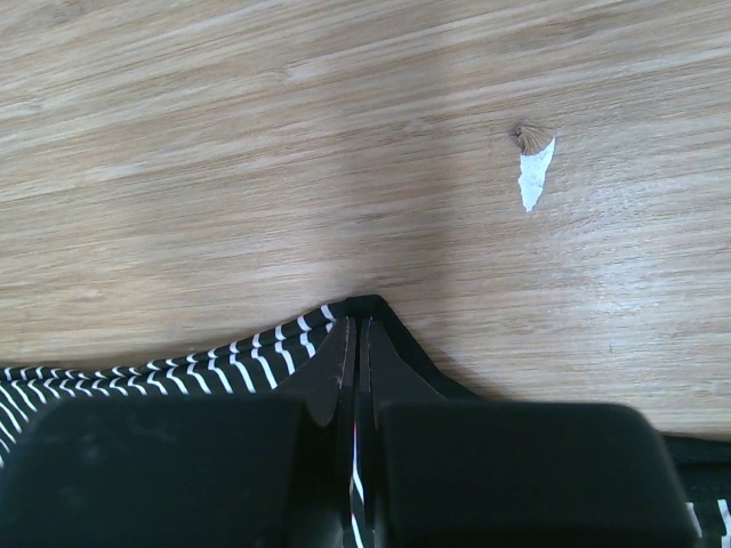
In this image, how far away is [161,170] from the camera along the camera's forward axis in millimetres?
152

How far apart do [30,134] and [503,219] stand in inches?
6.59

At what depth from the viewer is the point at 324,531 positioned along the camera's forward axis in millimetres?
65

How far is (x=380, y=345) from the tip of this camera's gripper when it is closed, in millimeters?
38

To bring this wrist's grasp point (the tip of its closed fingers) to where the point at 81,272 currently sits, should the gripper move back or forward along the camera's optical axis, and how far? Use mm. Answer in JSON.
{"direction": "forward", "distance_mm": 26}

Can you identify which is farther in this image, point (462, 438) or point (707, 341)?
point (707, 341)

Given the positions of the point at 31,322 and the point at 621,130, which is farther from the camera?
the point at 31,322

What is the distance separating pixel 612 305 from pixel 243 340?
126 mm

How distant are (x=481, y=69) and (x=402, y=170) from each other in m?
0.035

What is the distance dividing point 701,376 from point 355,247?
0.113m

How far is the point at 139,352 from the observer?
0.183 metres

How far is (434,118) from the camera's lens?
127mm

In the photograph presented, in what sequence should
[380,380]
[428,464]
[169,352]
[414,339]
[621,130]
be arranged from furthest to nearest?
1. [169,352]
2. [414,339]
3. [621,130]
4. [380,380]
5. [428,464]

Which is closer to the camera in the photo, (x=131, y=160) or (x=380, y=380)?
(x=380, y=380)

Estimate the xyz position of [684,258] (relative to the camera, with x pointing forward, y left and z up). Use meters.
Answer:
(0.124, -0.089, 0.004)

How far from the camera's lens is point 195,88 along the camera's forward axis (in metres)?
0.140

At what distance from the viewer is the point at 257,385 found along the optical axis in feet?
0.557

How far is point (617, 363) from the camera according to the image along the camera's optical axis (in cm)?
13.8

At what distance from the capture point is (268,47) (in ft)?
0.428

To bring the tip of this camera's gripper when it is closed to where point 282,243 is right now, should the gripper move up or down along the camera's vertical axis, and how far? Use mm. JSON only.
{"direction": "up", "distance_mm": 28}

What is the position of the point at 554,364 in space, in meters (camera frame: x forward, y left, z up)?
(0.143, -0.060, -0.029)

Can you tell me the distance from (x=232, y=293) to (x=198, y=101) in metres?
0.066

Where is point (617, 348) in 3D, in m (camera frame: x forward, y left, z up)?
(0.137, -0.077, -0.023)

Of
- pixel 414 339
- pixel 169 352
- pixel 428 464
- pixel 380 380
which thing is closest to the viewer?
pixel 428 464

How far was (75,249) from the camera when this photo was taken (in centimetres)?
17.2

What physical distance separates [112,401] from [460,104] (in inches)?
4.56

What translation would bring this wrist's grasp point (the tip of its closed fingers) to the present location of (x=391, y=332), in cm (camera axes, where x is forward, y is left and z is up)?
(0.1, -1.1, -0.2)
